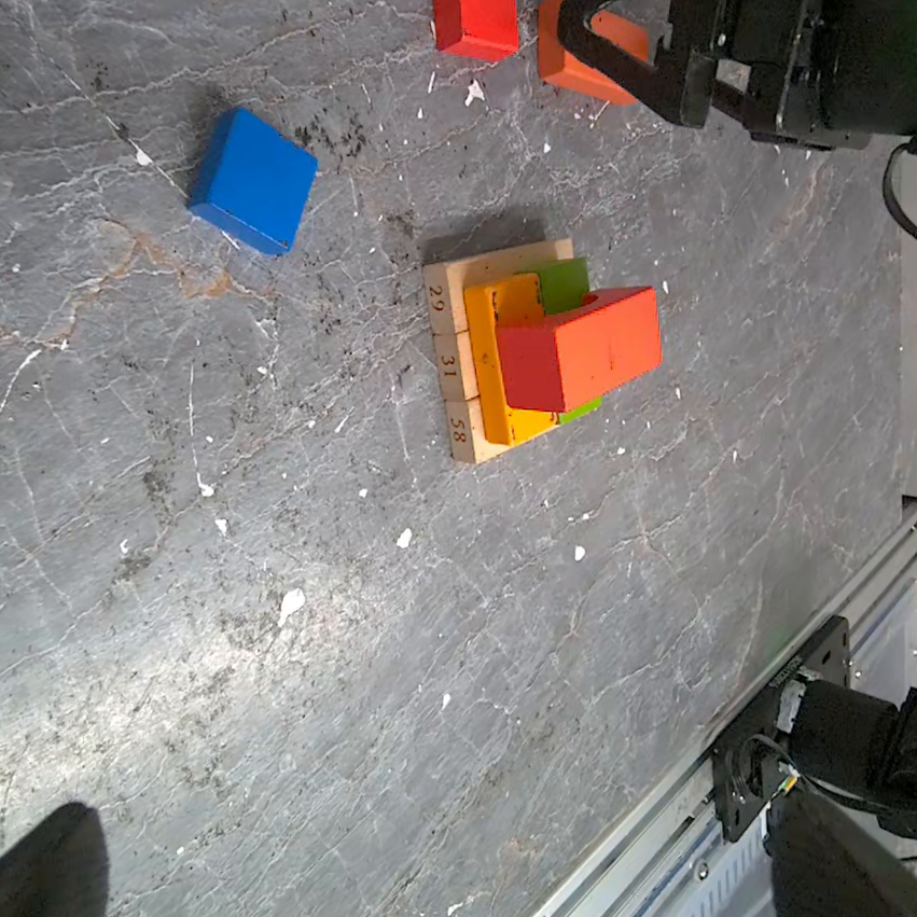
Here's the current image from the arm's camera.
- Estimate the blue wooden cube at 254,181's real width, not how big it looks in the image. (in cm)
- It's about 3.2 cm across.
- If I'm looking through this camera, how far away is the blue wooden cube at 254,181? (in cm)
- Depth: 21.6 cm.
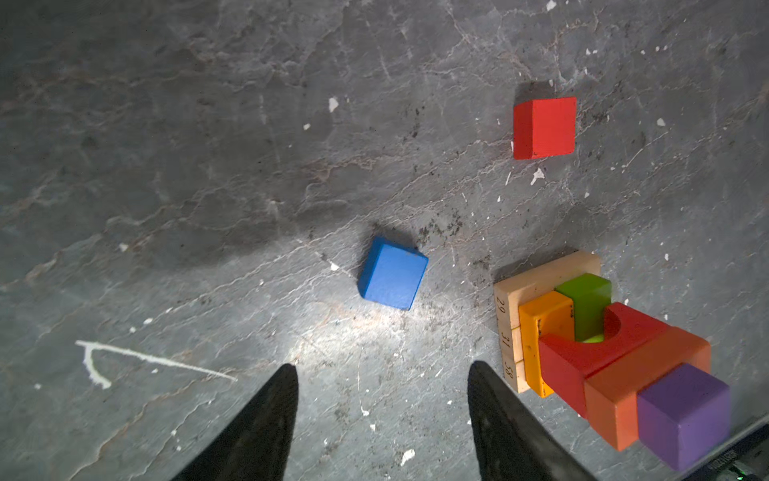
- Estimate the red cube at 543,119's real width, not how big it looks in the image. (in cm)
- It's about 3.4 cm across.
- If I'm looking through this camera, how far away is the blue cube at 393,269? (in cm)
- Depth: 14.1 cm.
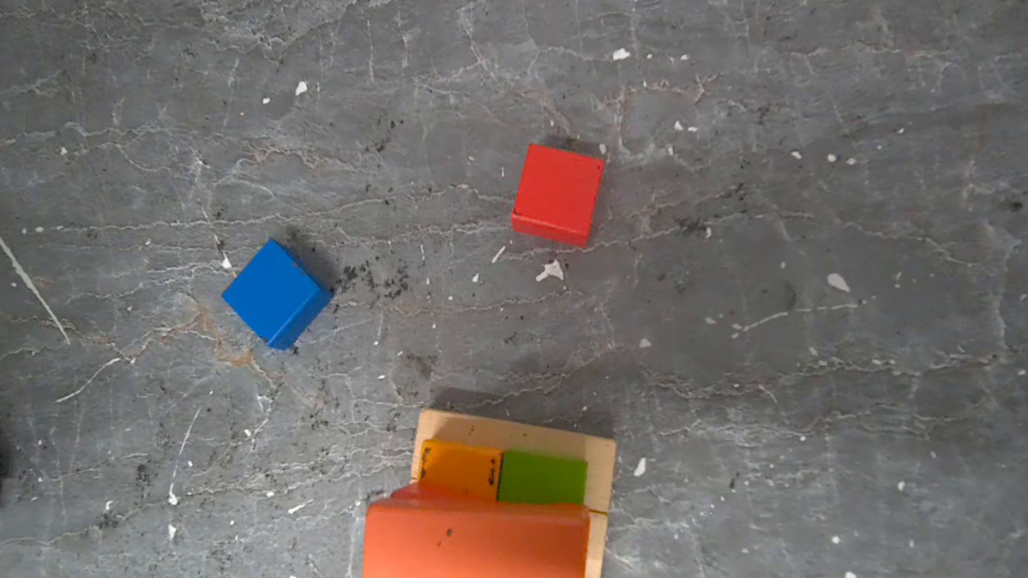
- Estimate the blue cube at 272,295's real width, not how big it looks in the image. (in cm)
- It's about 3.3 cm across.
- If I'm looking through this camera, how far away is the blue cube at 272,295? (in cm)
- Depth: 22.7 cm.
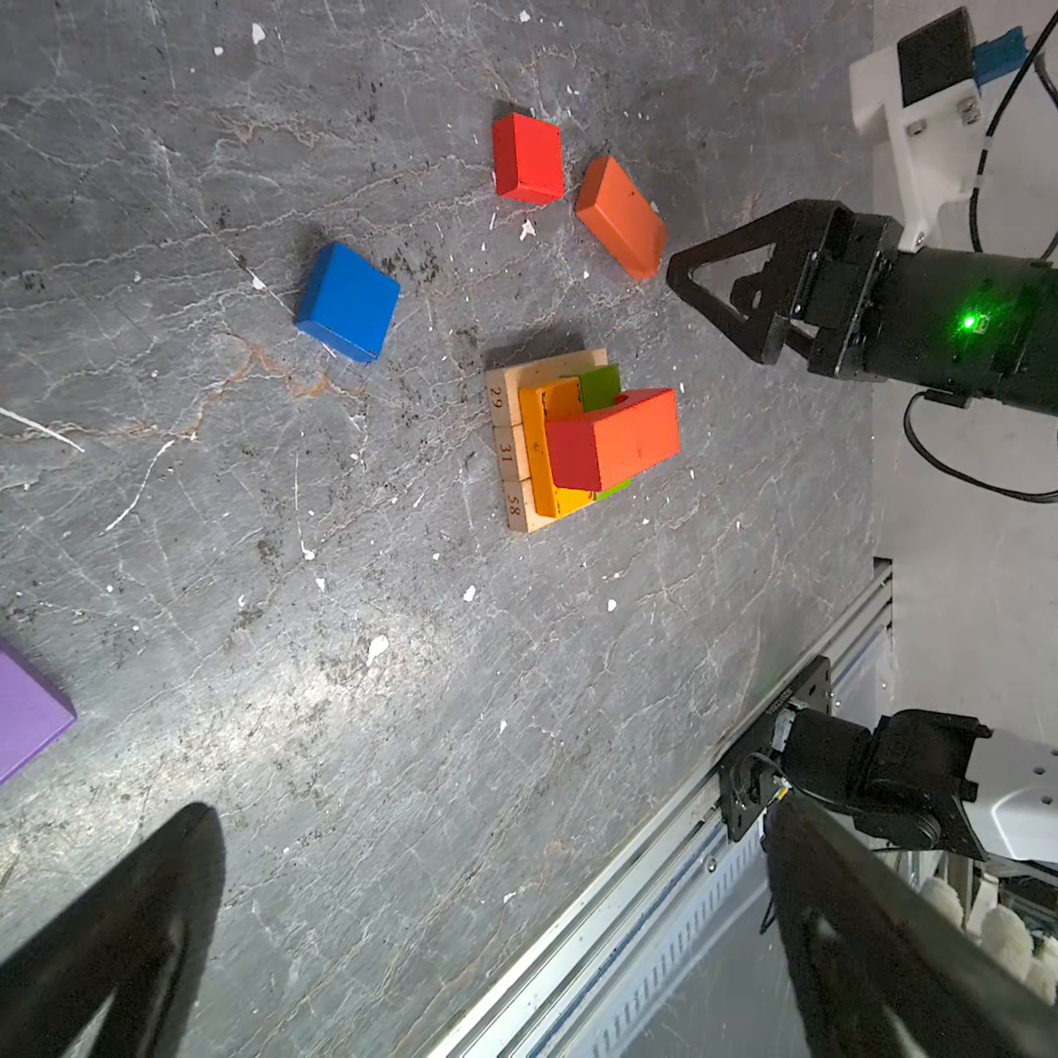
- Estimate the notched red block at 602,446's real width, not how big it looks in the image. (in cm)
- It's about 3.1 cm across.
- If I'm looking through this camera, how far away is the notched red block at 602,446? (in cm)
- Depth: 24.9 cm.
